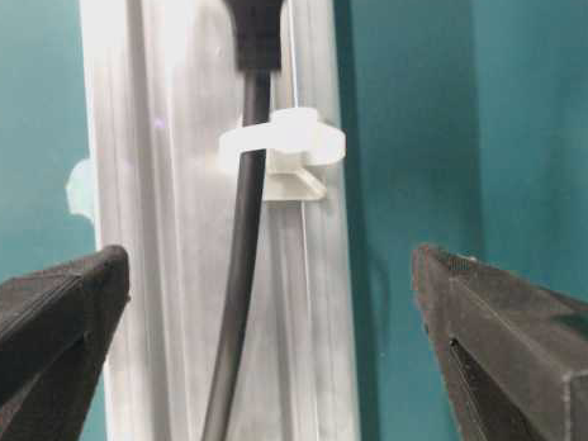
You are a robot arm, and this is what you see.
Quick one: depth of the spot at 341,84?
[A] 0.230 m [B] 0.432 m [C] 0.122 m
A
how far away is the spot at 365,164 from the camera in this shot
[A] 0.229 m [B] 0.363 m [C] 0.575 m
A
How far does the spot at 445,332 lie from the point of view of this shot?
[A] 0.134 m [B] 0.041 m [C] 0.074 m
A
